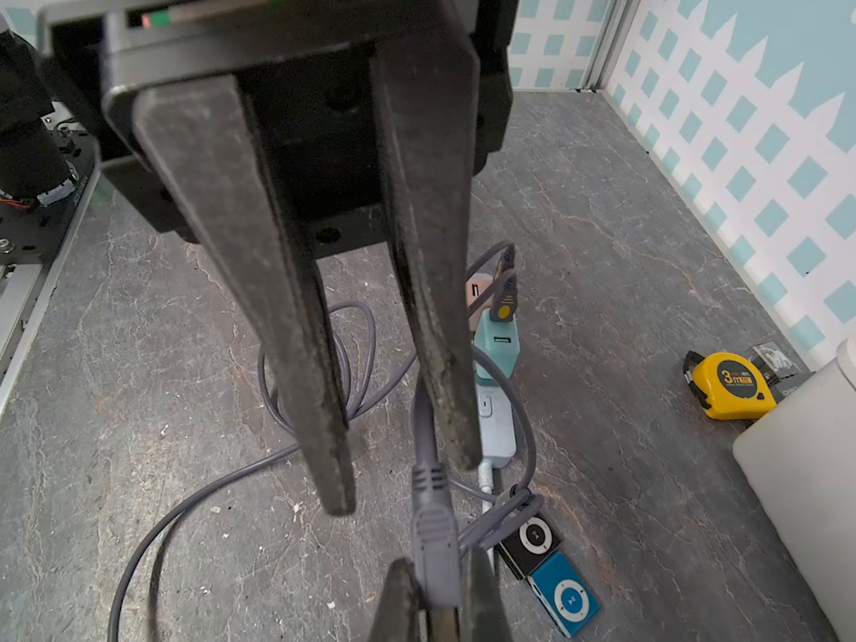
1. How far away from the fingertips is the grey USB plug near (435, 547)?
Around 15 millimeters to the grey USB plug near (435, 547).
